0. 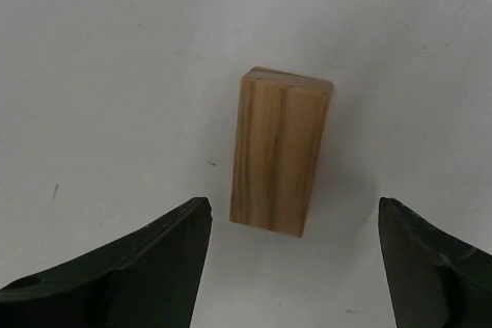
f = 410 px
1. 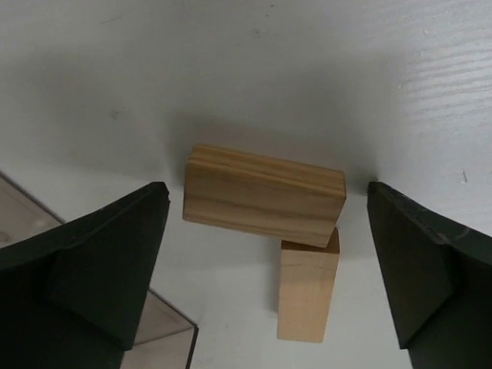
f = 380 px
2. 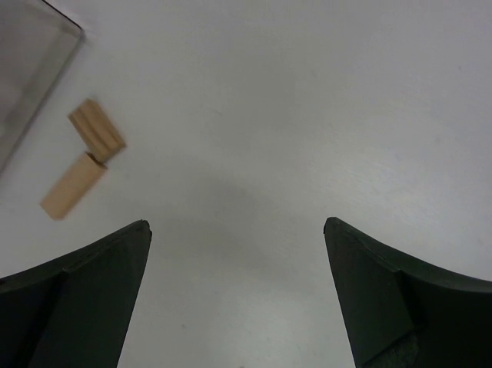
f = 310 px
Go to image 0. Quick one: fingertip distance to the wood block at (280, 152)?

0.8 in

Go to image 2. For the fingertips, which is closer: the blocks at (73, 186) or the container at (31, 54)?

the blocks

